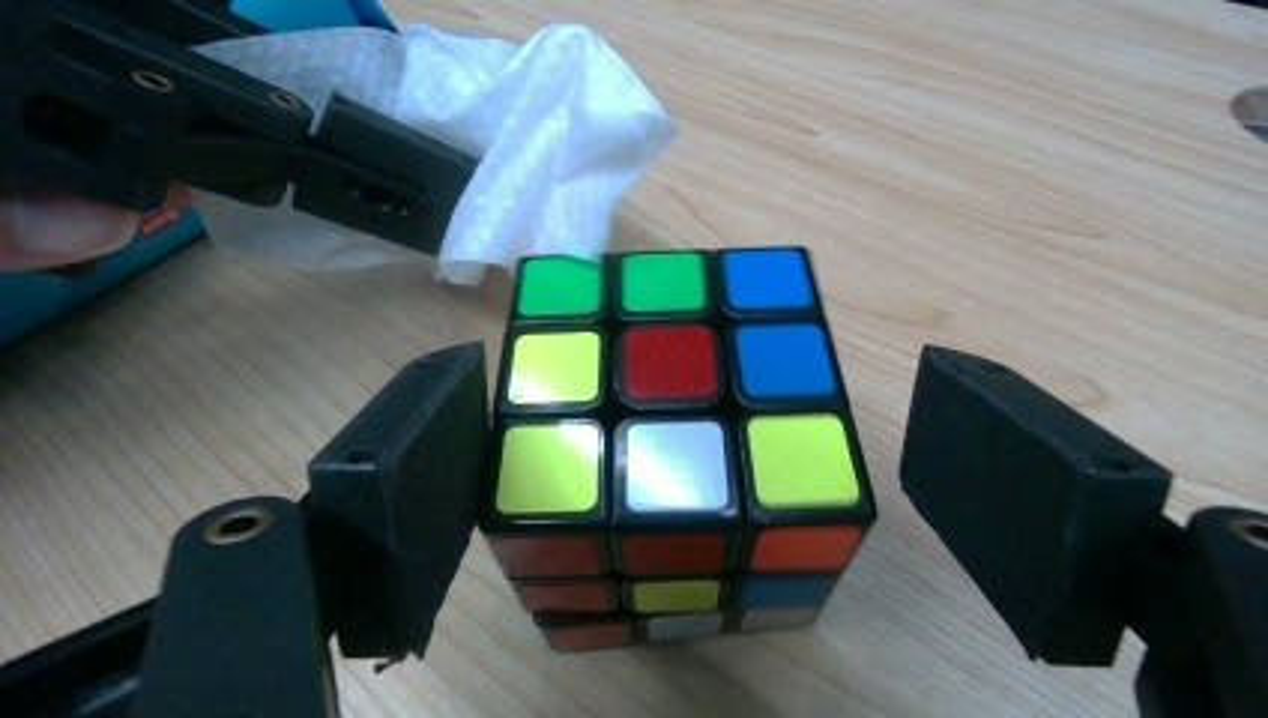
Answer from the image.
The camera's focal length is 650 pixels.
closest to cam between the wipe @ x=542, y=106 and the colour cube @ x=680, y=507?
The colour cube
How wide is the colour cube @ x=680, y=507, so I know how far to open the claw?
4.6 cm
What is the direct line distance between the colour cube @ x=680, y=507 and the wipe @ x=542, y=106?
8.8 cm
